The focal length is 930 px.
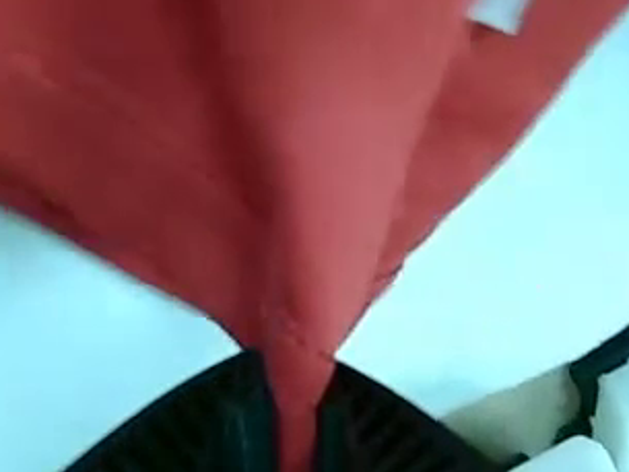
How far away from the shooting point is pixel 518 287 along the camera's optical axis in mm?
190

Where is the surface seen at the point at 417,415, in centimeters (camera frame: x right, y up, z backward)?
(1.3, -2.3, -11.7)

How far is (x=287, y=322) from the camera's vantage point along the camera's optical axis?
0.133m

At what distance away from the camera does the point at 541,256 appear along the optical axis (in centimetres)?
18.6

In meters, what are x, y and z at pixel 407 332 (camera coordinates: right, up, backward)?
(0.019, -0.020, -0.193)

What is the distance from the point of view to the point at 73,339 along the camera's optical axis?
0.593 feet

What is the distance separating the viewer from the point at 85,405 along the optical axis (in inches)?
7.54

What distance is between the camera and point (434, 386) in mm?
203

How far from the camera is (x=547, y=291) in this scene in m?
0.192

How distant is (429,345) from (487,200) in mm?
37

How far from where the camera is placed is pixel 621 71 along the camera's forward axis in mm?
163

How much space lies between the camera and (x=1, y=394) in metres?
0.186

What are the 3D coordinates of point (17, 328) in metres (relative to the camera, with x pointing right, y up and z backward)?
(-0.056, -0.018, -0.177)
